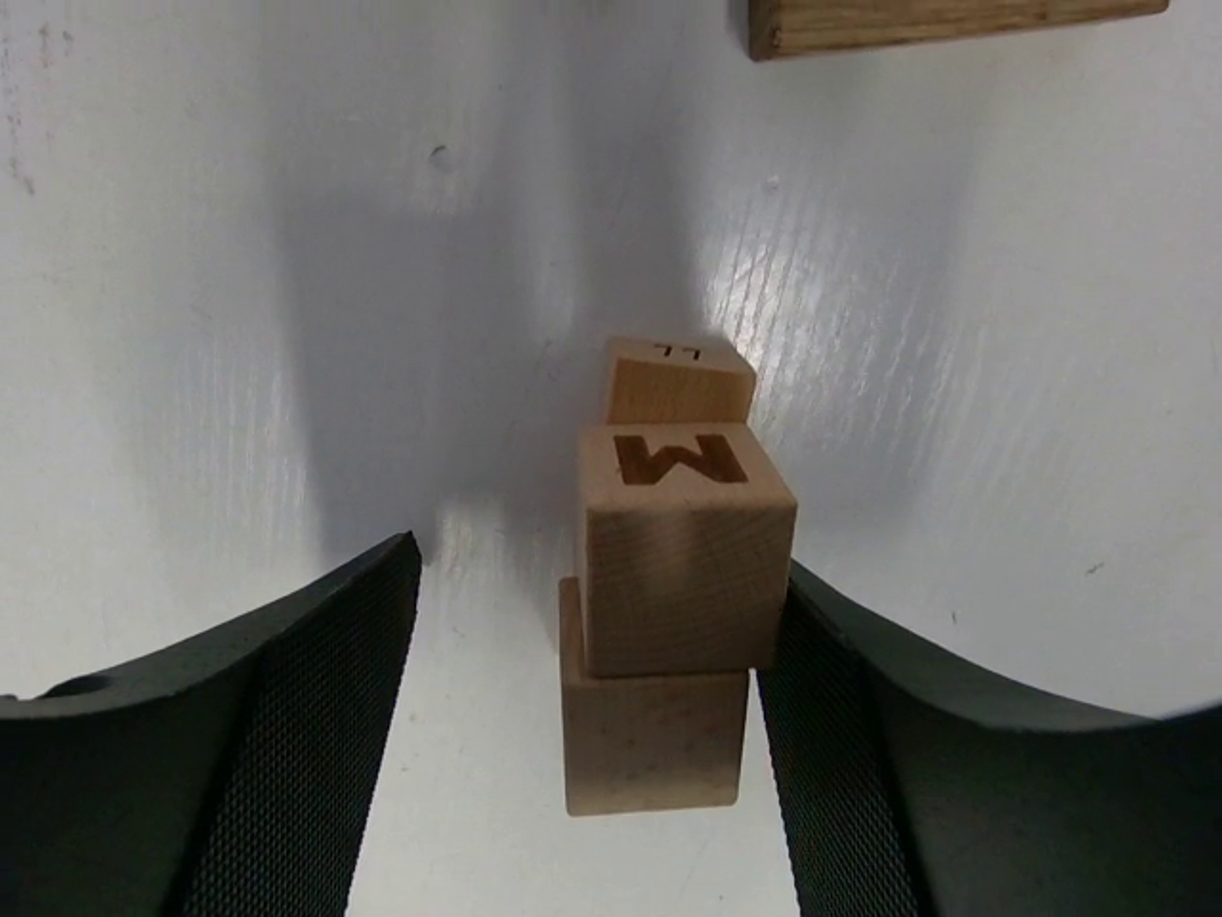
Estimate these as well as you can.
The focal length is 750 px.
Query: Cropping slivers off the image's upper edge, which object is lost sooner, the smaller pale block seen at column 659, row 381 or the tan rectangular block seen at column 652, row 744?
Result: The smaller pale block
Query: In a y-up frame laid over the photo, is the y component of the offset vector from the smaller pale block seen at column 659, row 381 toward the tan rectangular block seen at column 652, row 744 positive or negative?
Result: Negative
